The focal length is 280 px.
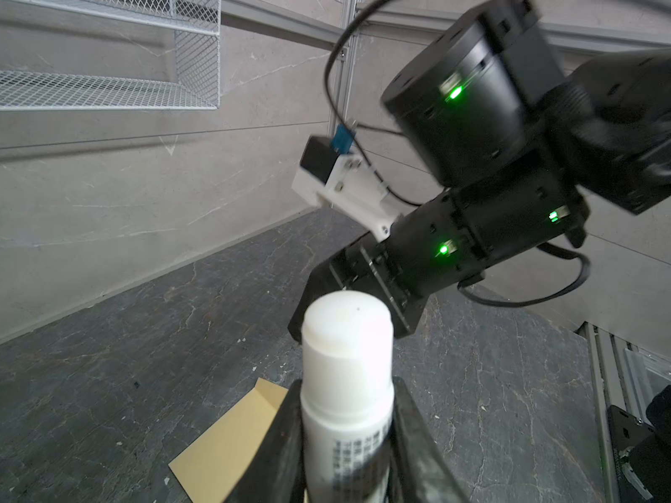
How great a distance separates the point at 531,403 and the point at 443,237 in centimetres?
41.7

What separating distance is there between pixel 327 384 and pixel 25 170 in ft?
1.643

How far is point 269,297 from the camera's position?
527 mm

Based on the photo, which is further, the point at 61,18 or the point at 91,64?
the point at 91,64

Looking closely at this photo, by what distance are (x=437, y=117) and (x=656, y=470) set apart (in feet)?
1.636

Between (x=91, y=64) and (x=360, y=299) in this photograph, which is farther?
(x=91, y=64)

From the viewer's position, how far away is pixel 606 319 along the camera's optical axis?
579 millimetres

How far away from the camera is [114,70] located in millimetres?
387

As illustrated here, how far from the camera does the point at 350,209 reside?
8.18 inches

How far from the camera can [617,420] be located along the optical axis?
41.6cm

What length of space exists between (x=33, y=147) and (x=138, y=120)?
12.3cm

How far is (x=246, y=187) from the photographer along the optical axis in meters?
0.647

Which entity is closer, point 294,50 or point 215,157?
point 215,157

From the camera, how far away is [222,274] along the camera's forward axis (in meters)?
0.557

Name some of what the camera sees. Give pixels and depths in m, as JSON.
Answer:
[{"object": "white glue stick", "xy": [347, 344], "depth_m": 0.064}]

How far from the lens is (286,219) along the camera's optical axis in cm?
78.5

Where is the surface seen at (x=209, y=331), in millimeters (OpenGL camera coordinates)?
(-194, -115, -453)

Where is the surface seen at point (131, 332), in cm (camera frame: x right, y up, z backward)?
(-29.8, -10.9, -43.3)
